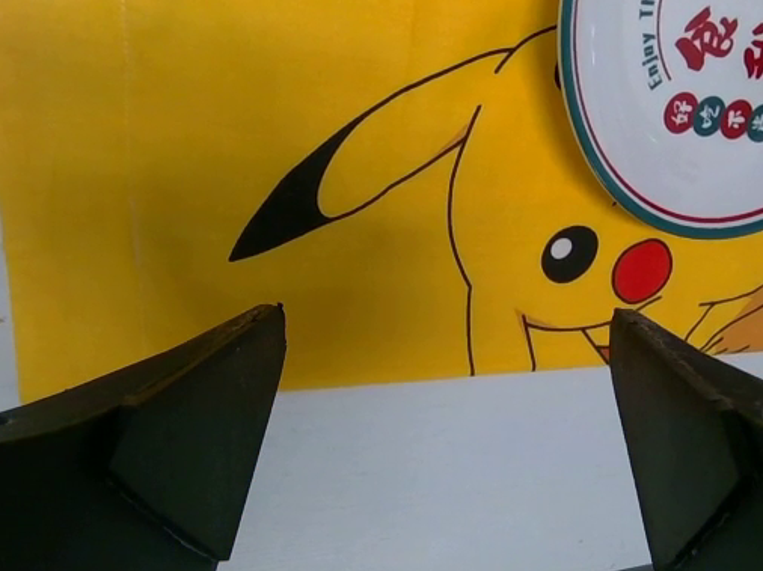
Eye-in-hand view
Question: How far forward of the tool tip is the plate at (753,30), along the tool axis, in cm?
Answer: approx. 16.1 centimetres

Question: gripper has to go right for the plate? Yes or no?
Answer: yes

